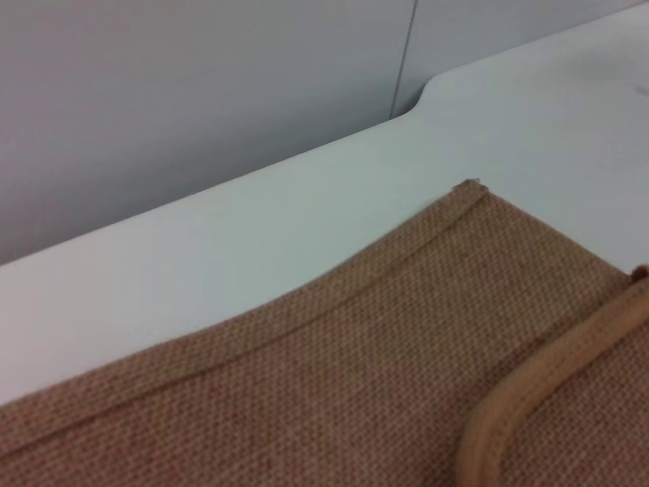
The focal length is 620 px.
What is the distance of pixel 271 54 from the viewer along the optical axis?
12.28 inches

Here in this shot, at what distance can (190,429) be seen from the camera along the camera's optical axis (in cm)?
21.5

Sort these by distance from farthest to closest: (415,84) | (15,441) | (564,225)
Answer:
(415,84) > (564,225) > (15,441)

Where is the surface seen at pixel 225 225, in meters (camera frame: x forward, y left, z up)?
(0.295, 0.044, 0.010)

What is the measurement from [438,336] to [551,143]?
7.04 inches

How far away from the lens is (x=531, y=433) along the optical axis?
0.740 feet

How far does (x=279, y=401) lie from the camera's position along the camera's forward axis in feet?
0.74

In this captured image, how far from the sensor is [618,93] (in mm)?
427

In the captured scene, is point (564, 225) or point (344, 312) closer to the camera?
point (344, 312)

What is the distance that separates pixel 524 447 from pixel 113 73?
8.59 inches

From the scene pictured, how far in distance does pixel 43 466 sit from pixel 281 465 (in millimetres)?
77

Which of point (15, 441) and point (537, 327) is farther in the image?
point (537, 327)

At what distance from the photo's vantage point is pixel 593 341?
254 mm

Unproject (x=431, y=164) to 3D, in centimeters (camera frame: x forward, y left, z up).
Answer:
(34.5, -6.3, 4.6)

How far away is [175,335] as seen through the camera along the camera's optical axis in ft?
0.81

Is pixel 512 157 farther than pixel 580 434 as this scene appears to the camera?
Yes

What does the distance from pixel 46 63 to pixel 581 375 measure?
0.790 feet

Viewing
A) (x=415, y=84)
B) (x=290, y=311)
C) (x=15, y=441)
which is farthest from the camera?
(x=415, y=84)

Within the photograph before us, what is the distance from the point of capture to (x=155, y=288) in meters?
0.26

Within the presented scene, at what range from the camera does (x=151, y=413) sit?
0.22 meters

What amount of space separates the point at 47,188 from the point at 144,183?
47mm

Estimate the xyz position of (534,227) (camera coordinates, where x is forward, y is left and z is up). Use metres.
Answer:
(0.310, -0.108, 0.009)

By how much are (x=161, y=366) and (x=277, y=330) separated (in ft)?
0.15
